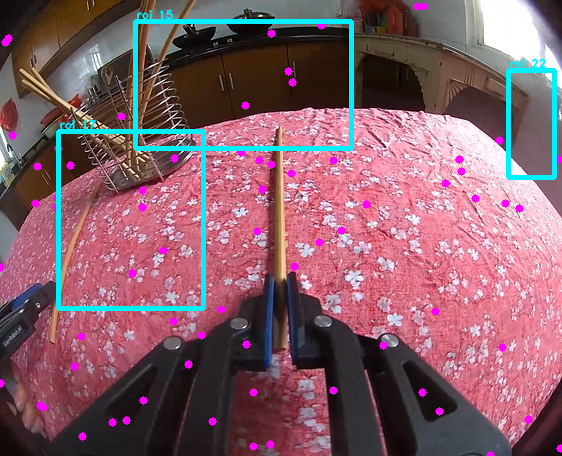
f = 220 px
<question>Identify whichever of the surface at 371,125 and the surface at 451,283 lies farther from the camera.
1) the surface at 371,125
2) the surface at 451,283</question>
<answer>1)</answer>
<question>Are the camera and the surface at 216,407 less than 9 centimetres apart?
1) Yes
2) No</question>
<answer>1)</answer>
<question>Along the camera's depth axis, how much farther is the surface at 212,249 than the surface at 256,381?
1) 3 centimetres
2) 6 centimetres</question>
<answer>2)</answer>
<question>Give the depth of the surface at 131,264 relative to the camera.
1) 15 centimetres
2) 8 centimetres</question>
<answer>1)</answer>
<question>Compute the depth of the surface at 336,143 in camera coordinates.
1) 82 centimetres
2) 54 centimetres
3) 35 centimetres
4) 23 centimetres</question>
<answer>4)</answer>
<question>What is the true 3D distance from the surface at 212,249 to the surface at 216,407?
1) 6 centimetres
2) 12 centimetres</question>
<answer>2)</answer>
